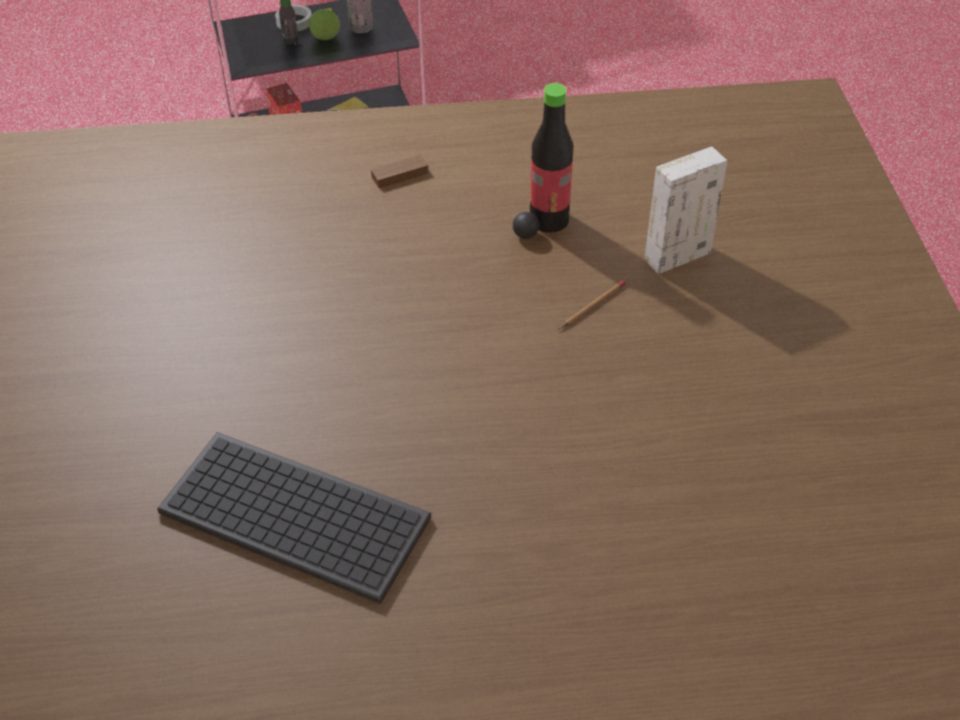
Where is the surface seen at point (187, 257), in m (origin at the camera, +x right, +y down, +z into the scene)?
(-0.427, -0.150, 1.740)

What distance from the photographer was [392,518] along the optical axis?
4.606ft

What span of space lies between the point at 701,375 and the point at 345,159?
0.687 meters

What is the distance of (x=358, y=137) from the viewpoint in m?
1.933

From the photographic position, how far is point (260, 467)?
4.780 feet

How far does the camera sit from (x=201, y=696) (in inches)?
50.01

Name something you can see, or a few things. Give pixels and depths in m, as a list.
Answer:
- keyboard [297,516]: 1.410 m
- ball [525,225]: 1.733 m

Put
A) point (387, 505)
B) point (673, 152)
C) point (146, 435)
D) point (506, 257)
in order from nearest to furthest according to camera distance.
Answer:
point (387, 505)
point (146, 435)
point (506, 257)
point (673, 152)

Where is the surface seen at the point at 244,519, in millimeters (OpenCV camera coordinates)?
(-278, 188, 1407)

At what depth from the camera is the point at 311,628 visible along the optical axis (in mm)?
1325

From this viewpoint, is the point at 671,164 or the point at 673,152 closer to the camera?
the point at 671,164

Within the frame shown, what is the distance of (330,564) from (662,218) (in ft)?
2.176

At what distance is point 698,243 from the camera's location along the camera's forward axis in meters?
1.707

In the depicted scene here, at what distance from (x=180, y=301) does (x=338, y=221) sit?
26.9cm

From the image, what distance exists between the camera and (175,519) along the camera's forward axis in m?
1.420

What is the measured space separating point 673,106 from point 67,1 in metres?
2.633

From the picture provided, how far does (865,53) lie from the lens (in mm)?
3647

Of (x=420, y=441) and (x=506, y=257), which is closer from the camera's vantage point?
(x=420, y=441)
